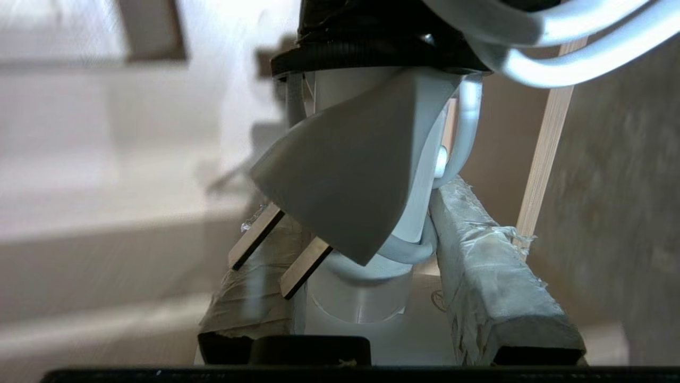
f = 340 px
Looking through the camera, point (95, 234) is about twenty-nine centimetres away.
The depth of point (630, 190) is twenty-six centimetres.
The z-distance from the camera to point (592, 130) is twenty-eight centimetres.
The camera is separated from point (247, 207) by thirty-one centimetres.
